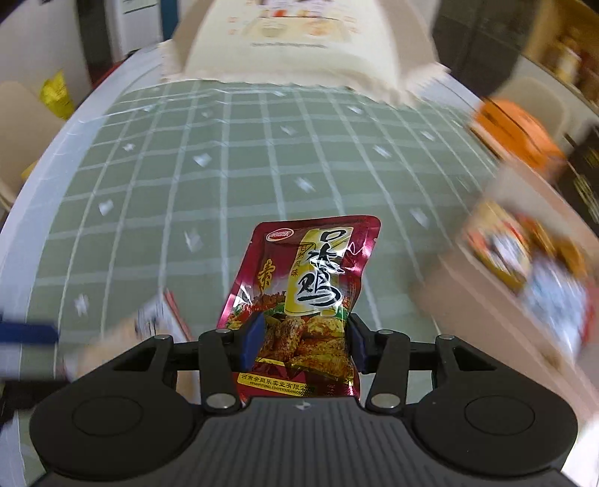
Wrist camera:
- Of point column 77, row 287 and the green checked mat at column 262, row 150, which lies nearer to the camera?
- Point column 77, row 287.
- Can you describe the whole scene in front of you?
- I'm looking along a table with a rounded edge, covered by a grey-green cloth with a grid of pale lines. A shiny dark red food packet is near my black gripper, with another packet lying to its left. An open pinkish box of packaged items is on the right, and chairs and shelves are blurred in the background.
- Measure the straight-line distance from point column 395, row 57 to the green checked mat at column 262, row 150.
- Around 288 mm.
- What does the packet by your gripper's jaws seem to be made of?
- It seems to be made of shiny plastic or foil film.
- Range to point column 295, row 208?
- Around 230 mm.
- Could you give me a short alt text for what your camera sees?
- A robot gripper at a red snack packet with Chinese writing, above a table with a green checked cover.
